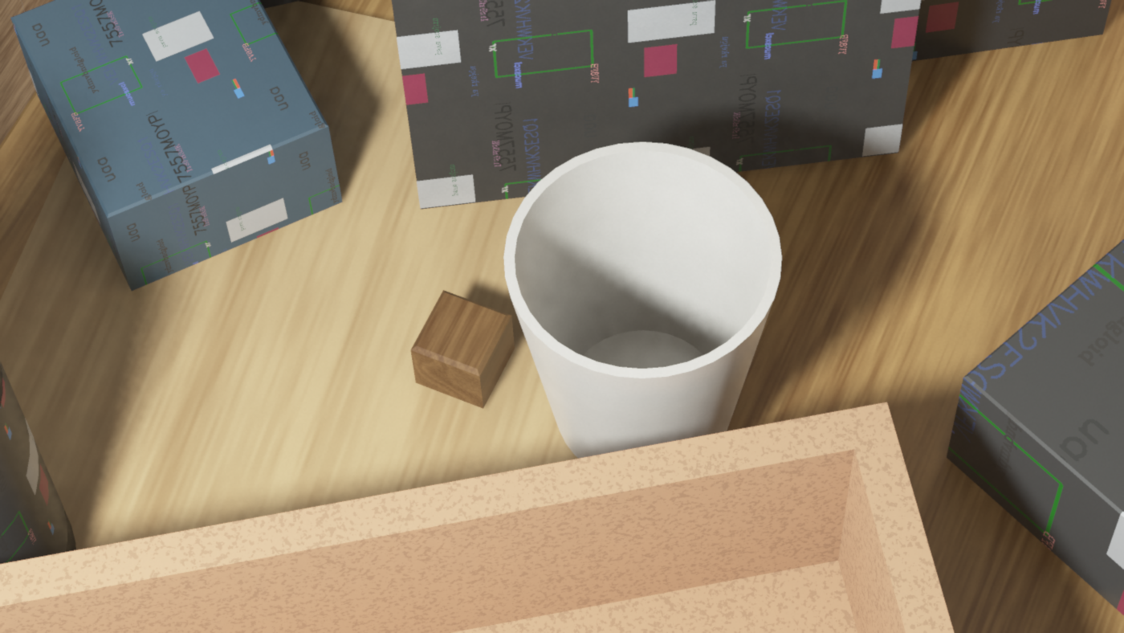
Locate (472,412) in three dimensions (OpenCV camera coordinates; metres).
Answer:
(-0.028, 0.030, 0.815)

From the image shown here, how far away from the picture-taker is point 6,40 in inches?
78.47

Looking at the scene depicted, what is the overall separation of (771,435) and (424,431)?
13.3 centimetres

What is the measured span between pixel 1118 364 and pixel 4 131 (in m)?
1.332

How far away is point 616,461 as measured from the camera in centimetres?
72.3

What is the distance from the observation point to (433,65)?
0.786 m

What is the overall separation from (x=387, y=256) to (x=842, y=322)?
14.8 cm

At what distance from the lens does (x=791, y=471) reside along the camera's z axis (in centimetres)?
72.7

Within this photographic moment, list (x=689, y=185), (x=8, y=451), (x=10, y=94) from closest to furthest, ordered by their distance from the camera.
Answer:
1. (x=8, y=451)
2. (x=689, y=185)
3. (x=10, y=94)

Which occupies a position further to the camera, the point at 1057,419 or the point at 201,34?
the point at 201,34

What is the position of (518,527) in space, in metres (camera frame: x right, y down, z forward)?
(-0.012, 0.059, 0.725)

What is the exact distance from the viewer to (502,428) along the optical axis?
812 mm

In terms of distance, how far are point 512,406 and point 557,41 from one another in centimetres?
11.6

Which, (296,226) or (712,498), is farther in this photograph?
(296,226)

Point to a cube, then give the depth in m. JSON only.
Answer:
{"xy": [462, 349], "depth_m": 0.799}

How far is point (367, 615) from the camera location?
2.477 feet

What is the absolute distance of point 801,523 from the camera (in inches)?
29.82

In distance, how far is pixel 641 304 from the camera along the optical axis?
32.01 inches
